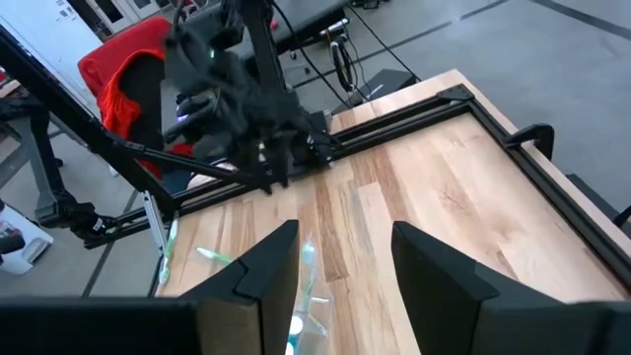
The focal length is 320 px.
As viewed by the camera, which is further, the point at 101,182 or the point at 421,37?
the point at 101,182

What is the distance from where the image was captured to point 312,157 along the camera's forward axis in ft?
2.368

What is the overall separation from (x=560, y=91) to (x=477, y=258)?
72.54 inches

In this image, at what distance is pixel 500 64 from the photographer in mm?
2140

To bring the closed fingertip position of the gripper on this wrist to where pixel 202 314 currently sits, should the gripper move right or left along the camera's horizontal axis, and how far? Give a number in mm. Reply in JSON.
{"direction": "left", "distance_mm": 24}

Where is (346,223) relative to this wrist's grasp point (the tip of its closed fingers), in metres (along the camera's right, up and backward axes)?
(0.046, -0.064, -0.480)

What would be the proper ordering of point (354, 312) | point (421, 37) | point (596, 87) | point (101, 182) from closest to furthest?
1. point (354, 312)
2. point (596, 87)
3. point (421, 37)
4. point (101, 182)

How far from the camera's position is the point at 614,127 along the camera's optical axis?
1494mm

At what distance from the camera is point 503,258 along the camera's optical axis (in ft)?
1.451

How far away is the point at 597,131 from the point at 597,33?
95.3cm

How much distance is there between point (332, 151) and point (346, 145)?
36mm

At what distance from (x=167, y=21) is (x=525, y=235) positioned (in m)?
1.721

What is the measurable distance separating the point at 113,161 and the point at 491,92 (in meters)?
2.065

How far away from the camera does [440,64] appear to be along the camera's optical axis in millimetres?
2397

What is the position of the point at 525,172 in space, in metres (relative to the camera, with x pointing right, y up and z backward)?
(0.339, 0.011, -0.512)

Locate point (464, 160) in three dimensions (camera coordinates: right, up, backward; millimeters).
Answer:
(275, 34, -587)

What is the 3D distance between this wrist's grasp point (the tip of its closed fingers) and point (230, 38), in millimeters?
397

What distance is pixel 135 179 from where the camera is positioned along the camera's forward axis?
703mm

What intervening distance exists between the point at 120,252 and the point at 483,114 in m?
2.371

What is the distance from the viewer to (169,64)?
37.8cm

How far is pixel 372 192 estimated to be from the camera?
2.024 feet

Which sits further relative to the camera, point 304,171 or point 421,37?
point 421,37

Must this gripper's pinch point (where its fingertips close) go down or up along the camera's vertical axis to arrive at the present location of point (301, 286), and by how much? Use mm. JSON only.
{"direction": "down", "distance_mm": 161}

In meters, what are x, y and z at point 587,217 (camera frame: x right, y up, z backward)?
(0.362, -0.052, -0.422)

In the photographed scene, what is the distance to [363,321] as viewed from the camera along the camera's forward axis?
0.455 meters

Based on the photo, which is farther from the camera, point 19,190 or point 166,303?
point 19,190

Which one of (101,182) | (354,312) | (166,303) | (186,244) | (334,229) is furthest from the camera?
(101,182)
